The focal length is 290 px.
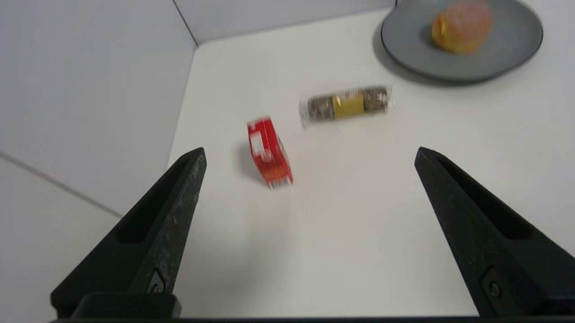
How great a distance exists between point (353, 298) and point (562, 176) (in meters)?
0.27

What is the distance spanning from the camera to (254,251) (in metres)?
0.36

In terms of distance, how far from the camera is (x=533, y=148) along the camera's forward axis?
1.143 feet

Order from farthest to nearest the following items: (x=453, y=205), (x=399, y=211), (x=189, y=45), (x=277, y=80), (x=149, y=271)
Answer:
(x=189, y=45) > (x=277, y=80) > (x=399, y=211) > (x=453, y=205) > (x=149, y=271)

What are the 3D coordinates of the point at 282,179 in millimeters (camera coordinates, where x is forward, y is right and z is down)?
(380, -3, 27)

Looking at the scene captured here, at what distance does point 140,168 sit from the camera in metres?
0.39

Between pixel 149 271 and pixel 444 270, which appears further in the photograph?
pixel 444 270

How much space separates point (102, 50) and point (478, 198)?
40.8 cm

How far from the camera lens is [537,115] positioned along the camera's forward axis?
368mm

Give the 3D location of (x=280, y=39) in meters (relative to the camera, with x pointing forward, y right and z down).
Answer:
(0.559, -0.007, -0.232)

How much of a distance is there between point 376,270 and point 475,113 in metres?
0.25

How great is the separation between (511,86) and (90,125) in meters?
0.54

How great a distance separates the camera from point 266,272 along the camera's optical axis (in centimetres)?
34.2

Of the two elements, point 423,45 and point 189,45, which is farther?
point 189,45

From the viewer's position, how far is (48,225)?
26.2 centimetres

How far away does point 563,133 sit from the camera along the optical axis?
0.35 metres

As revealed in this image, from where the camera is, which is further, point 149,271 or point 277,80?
point 277,80

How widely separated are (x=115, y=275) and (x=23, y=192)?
25.8cm

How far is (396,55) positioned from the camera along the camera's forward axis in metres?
0.45

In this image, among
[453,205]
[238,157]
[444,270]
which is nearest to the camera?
[453,205]

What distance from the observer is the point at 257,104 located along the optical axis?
48.3 centimetres

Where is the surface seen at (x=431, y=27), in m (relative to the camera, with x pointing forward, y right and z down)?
(0.456, 0.234, -0.209)

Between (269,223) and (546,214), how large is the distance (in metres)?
0.31
